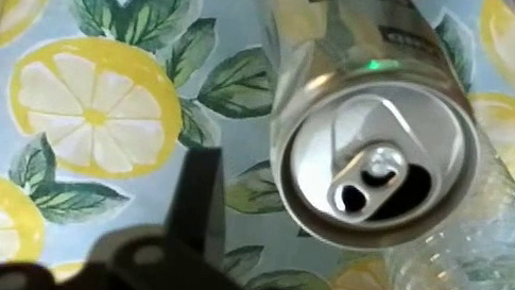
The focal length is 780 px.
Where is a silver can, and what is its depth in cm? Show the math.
Position in the image: (373, 122)
Edges: (277, 85), (453, 73)
Size in the image = √((453 − 277)² + (85 − 73)²) = 176 px
True size ≈ 4.7 cm
Depth = focal length × true size / size in the image = 780 × 4.7 / 176 = 20.8 cm
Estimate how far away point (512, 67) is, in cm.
37.0
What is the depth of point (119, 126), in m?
0.37
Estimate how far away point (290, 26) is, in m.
0.24
